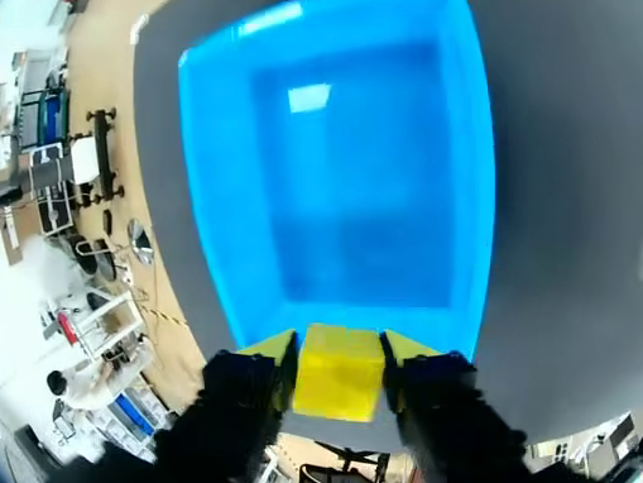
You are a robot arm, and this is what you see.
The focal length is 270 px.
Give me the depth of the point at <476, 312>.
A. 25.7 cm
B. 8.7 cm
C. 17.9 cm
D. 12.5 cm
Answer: D.
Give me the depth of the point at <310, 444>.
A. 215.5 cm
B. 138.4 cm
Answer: B.
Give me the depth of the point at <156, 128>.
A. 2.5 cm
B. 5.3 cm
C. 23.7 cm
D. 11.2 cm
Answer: C.
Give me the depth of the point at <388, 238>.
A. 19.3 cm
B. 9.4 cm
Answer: A.
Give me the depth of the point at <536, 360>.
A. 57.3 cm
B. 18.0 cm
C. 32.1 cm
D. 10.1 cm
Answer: B.
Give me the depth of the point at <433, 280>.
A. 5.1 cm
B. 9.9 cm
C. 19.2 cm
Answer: C.
